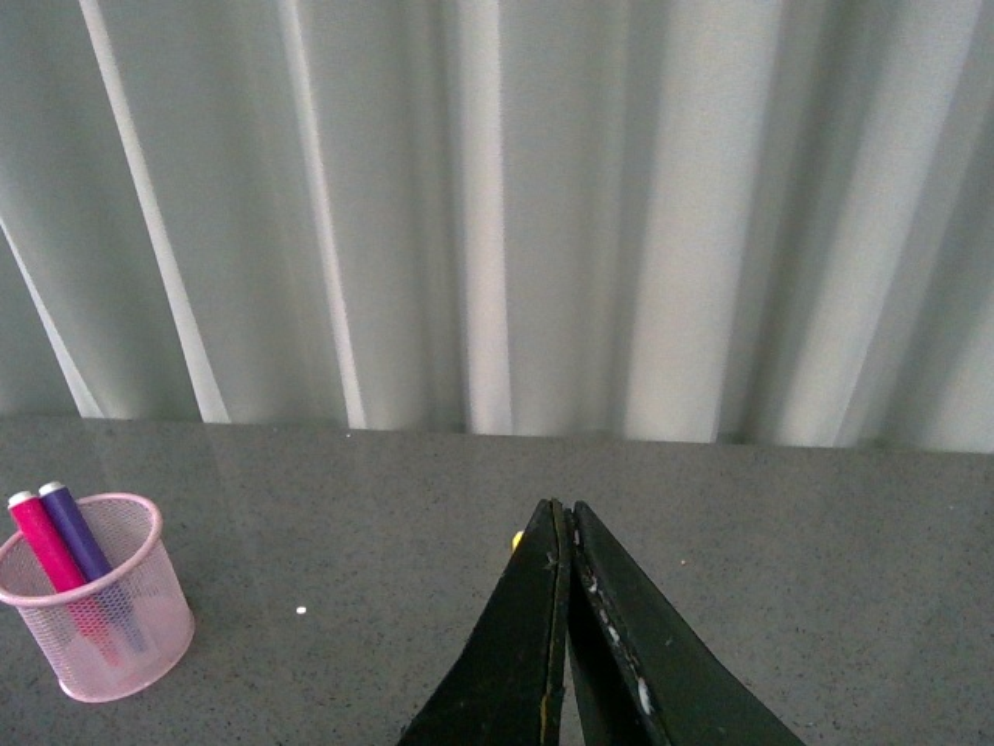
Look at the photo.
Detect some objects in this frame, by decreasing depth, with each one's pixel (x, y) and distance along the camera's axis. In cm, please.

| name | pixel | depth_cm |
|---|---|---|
| gray curtain | [771, 221] | 54.0 |
| purple marker | [58, 502] | 37.5 |
| pink mesh cup | [111, 637] | 36.2 |
| pink marker | [27, 510] | 36.1 |

